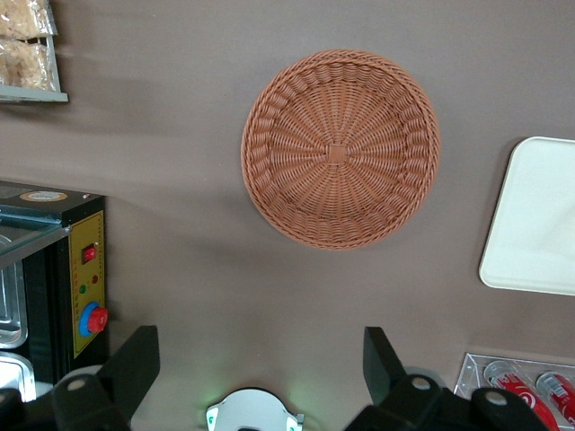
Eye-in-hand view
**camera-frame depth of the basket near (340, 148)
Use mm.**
552

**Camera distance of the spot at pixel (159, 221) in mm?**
608

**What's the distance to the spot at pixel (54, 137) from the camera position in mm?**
572

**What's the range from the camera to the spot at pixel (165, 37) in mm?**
525

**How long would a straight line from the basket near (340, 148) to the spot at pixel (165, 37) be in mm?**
315

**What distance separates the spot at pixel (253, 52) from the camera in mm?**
528

